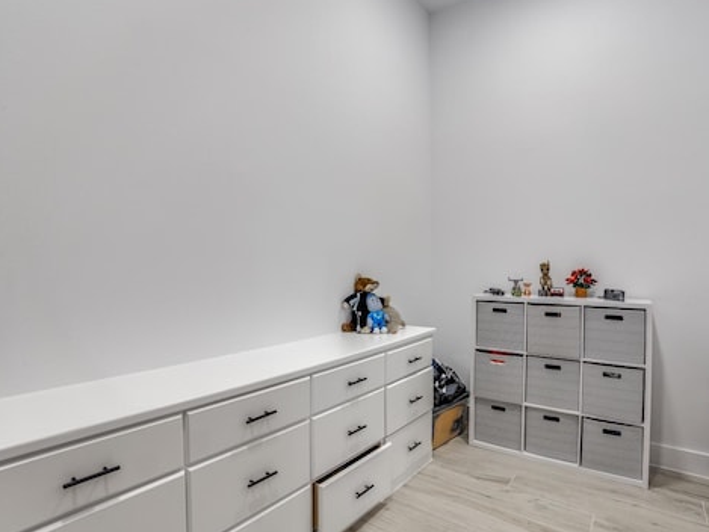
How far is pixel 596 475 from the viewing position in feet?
7.68

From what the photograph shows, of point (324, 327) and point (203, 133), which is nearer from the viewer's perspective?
point (203, 133)

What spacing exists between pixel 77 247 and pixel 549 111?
278cm

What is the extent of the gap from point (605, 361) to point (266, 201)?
2007mm

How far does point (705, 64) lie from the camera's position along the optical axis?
7.76ft

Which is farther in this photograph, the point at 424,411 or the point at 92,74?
the point at 424,411

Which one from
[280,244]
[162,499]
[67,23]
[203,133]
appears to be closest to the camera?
[162,499]

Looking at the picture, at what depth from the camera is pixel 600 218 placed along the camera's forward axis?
2.64 m

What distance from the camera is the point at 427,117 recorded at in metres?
3.35

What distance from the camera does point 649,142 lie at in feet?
8.20

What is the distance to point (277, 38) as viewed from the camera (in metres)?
2.15

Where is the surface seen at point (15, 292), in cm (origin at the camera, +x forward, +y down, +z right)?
(131, 8, -103)

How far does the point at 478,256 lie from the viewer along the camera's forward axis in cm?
312

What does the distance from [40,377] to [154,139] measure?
912 mm

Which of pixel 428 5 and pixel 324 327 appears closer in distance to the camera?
pixel 324 327

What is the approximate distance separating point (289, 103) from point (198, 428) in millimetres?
1615

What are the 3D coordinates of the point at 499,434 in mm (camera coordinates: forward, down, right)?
(2672, 1069, 920)

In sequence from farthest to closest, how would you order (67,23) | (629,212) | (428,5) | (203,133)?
(428,5), (629,212), (203,133), (67,23)

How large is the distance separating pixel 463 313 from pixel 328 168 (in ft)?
4.98

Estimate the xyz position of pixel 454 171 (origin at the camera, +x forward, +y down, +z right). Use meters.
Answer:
(3.25, -0.71, 0.76)

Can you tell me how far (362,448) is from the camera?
1.93 metres

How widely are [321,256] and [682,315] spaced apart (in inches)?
81.6

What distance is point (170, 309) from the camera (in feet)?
5.55
